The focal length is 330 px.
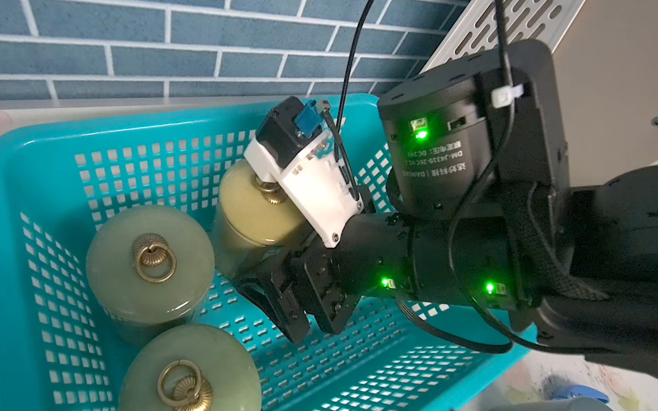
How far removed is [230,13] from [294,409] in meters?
0.39

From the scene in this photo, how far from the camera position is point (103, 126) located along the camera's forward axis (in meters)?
0.22

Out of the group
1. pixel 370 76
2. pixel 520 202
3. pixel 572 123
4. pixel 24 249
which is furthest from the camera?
pixel 370 76

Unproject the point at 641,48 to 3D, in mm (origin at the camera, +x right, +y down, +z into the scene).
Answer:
(263, -124, 339)

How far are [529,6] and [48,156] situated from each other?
46.5cm

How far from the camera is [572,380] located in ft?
1.39

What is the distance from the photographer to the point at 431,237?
0.17 m

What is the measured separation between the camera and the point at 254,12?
15.09 inches

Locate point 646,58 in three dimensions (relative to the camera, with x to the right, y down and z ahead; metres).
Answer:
(0.266, -0.116, 0.337)

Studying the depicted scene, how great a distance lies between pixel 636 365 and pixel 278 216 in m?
0.20

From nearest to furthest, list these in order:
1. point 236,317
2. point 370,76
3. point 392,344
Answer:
point 236,317 → point 392,344 → point 370,76

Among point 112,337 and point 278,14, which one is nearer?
point 112,337

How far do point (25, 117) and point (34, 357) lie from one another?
0.28m

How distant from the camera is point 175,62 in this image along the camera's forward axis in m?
0.38

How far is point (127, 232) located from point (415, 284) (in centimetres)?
17.9

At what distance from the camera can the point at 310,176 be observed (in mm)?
216

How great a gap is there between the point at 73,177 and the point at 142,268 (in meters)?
0.10

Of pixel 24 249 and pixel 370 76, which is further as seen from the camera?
pixel 370 76

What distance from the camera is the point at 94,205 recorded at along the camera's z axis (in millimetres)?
245

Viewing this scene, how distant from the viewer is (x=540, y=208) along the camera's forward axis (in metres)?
0.14

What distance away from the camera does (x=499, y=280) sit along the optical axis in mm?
152

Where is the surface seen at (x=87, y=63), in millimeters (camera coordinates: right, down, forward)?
(-265, -146, 336)

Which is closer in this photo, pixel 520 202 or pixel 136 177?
pixel 520 202
